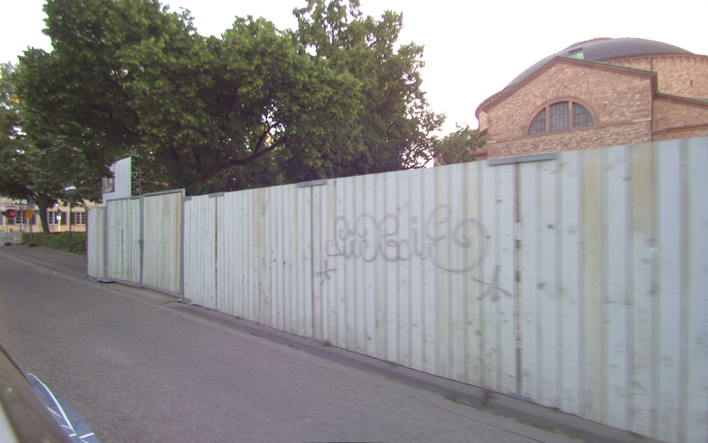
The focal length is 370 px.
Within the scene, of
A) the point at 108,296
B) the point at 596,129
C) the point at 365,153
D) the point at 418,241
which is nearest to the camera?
the point at 418,241

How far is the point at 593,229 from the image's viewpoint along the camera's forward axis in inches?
108

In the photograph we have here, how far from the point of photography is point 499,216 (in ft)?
10.4

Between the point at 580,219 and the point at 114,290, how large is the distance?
1006 centimetres

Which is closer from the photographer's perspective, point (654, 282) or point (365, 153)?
point (654, 282)

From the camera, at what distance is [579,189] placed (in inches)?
111

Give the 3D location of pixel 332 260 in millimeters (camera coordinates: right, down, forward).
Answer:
(-189, 479, 4458)

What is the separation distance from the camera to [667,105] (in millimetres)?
2464

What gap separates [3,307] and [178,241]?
3.50 m

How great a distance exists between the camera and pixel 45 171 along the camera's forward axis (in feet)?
80.7

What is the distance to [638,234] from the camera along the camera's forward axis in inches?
101

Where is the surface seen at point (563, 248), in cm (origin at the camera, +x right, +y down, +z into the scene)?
(167, 21, 287)

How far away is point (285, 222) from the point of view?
5.06 meters

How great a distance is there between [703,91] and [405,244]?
2.47 meters

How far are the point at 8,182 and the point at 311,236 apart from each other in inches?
1414

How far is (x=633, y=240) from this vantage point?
2585mm

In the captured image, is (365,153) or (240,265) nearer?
(240,265)

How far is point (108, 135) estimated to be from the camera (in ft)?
49.4

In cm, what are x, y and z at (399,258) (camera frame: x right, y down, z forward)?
(53, 39, 384)

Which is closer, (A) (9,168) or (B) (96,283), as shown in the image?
(B) (96,283)

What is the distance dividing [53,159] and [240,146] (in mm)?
14845

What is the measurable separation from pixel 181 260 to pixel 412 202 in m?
5.36

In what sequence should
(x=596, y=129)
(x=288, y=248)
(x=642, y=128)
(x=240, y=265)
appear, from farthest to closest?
(x=596, y=129) > (x=642, y=128) > (x=240, y=265) > (x=288, y=248)
